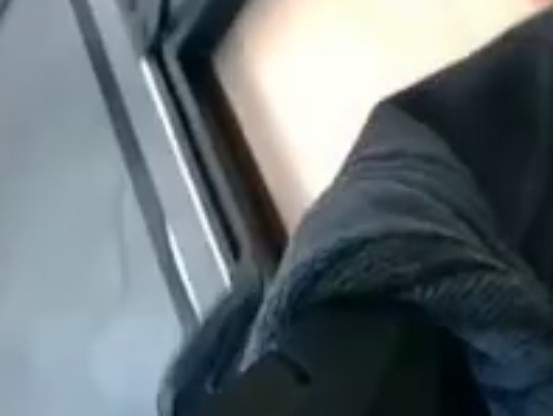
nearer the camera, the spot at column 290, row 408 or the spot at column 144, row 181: The spot at column 290, row 408.
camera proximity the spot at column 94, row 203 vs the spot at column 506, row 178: The spot at column 506, row 178.
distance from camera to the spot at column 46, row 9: 272 centimeters.
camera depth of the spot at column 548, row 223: 12 centimeters.
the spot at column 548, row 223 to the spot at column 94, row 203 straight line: 230 centimeters.
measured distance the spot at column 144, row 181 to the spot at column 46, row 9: 81 centimeters.
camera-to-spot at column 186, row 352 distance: 35 centimeters.
